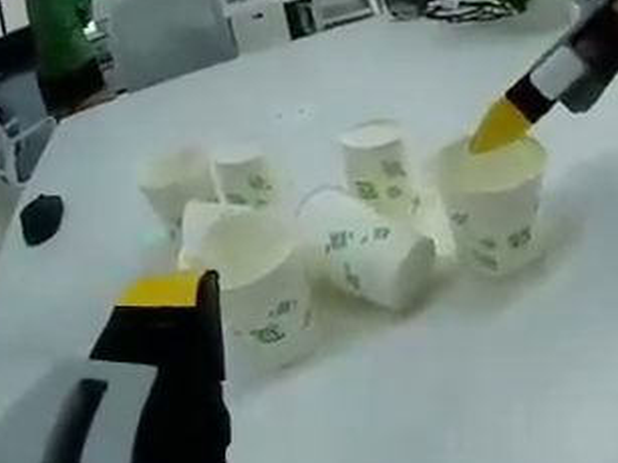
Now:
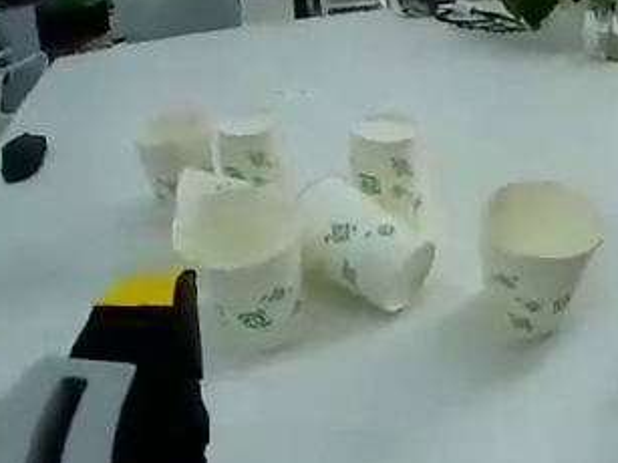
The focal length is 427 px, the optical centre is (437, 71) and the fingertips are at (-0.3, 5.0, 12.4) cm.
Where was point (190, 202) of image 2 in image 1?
[195, 232]
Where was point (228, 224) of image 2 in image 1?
[231, 247]
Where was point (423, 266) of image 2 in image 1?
[424, 262]
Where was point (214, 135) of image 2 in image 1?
[212, 167]
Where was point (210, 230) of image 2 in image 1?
[215, 255]
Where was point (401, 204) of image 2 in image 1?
[399, 204]
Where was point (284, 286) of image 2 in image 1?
[289, 299]
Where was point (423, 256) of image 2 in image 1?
[422, 252]
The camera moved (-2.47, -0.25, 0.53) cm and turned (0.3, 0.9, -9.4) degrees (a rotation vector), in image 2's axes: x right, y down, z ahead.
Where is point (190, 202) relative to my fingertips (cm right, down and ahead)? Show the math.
Same point in image 1: (195, 232)
Lens distortion: too large to triangulate
Estimated depth ≈ 24.3 cm
Right of the camera ≈ -16.6 cm
Down from the camera ≈ 8.8 cm
Offset = (right, down, depth) − fingertips = (-16.6, 8.8, 24.3) − (-0.3, 5.0, 12.4) = (-16.3, 3.8, 11.9) cm
Between the fingers? no
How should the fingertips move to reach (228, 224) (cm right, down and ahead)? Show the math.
Same point in image 1: (231, 247)
Lens distortion: too large to triangulate
Estimated depth ≈ 21.0 cm
Right of the camera ≈ -11.8 cm
Down from the camera ≈ 8.7 cm
Offset = (right, down, depth) − fingertips = (-11.8, 8.7, 21.0) − (-0.3, 5.0, 12.4) = (-11.5, 3.7, 8.6) cm
Between the fingers? no
